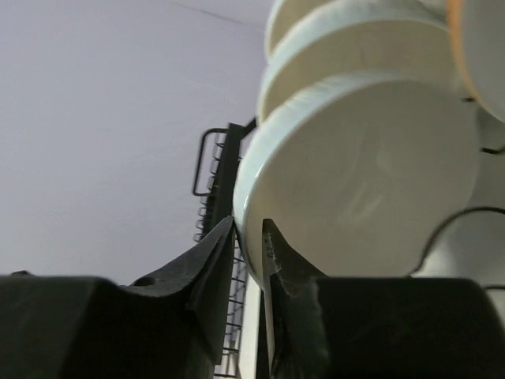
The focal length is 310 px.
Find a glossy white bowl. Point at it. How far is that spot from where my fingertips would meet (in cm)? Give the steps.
Where the fingertips would meet: pixel (247, 226), depth ≈ 14.9 cm
Glossy white bowl: pixel (357, 166), depth ≈ 15.6 cm
Ahead = object depth − fingertip depth = 15.6 − 14.9 = 0.7 cm
Right of the fingertips ≈ 5.5 cm
Down from the fingertips ≈ -2.9 cm
Total distance = √(ahead² + right² + down²) = √(0.7² + 5.5² + (-2.9)²) = 6.3 cm
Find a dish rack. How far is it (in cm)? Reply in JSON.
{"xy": [219, 185], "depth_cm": 31.6}
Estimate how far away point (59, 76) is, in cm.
63.1
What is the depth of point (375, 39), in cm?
13.1
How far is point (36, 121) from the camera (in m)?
0.62
